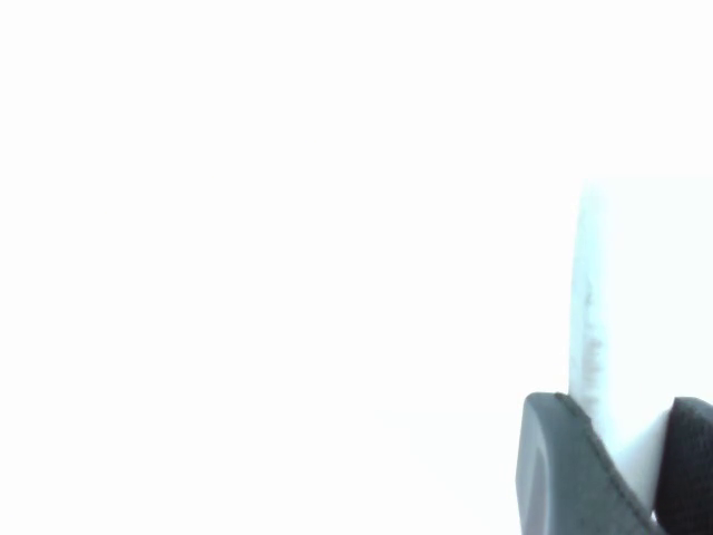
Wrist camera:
(1) How far apart are the point at 711,418 and the point at 330,457 in real space, point to point? Roughly is fine.
Solution: About 31cm apart.
(2) What's the distance to the point at 591,508 from the camera position? Roughly is fine.
Solution: The camera is 8cm from the point at 591,508.
(3) How far is the point at 667,503 from the point at 591,508? Roughly is fine.
Solution: Roughly 4cm.
(4) distance from camera to the point at 330,457? Roughly is fine.
Solution: About 39cm.
(5) what's the real distance the point at 394,431 to the point at 703,426
Roughly is fine.
Solution: About 32cm.
(6) The point at 394,431 is it farther from camera than the point at 703,426? Yes or no?
Solution: yes
(7) Depth reading at the point at 667,503? Roughly is fine.
Solution: The camera is 11cm from the point at 667,503.
(8) Need depth of the point at 547,434 from the camera. Roughly is fine.
Solution: It's 10cm away.
